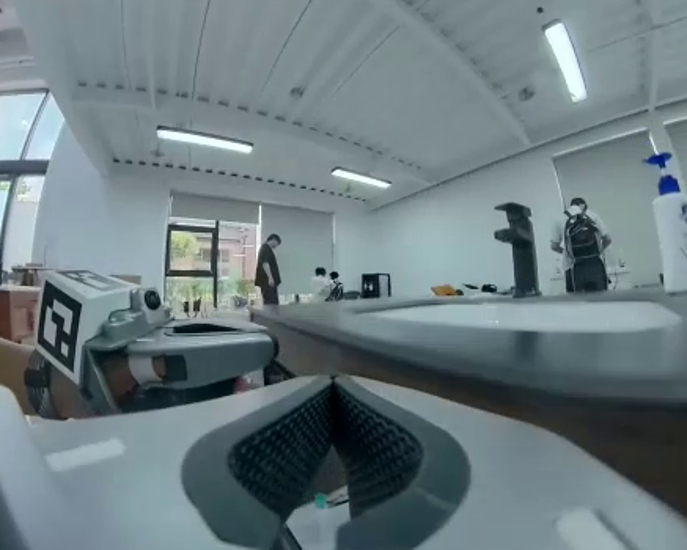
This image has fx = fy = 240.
The spot at (329, 217) is at a depth of 5.5 metres.
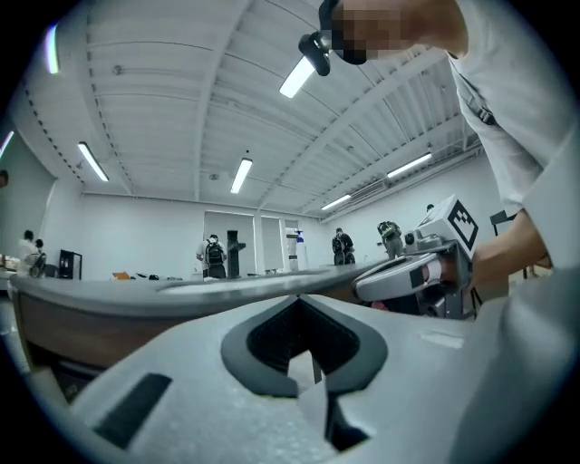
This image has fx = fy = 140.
The spot at (381, 159) is at a depth of 2.8 metres.
